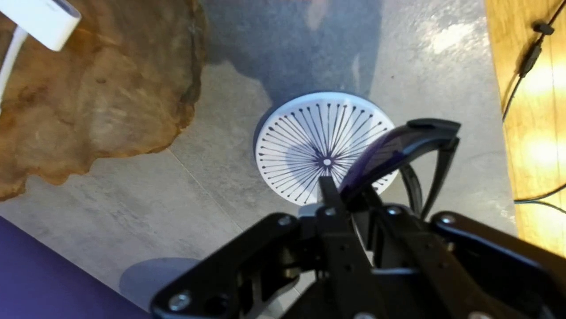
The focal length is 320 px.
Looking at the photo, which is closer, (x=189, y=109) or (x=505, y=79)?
(x=189, y=109)

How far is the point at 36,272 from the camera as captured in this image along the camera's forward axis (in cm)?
35.1

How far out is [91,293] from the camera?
15.52 inches

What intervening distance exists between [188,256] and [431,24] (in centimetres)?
30.1

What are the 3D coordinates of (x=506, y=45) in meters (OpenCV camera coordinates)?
(0.591, -0.307, 0.863)

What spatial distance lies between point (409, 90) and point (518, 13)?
0.862m

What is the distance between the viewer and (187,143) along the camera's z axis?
245 millimetres

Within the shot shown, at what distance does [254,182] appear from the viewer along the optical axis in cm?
26.3

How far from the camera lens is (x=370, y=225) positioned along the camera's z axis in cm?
13.7

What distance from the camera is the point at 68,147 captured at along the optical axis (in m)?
0.206

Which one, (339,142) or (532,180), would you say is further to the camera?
(532,180)

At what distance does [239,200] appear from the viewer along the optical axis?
279 mm

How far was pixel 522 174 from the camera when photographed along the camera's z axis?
1.128m

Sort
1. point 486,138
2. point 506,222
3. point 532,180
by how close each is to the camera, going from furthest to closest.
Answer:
point 532,180 > point 506,222 > point 486,138

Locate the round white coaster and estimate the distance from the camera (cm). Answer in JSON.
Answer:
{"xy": [315, 145], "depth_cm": 22.5}

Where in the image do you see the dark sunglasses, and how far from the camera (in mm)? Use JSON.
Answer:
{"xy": [380, 155], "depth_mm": 140}

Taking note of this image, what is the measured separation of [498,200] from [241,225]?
0.211 m

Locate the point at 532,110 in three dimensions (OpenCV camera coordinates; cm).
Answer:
(74.0, -15.1, 96.9)

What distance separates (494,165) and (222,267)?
0.213 meters
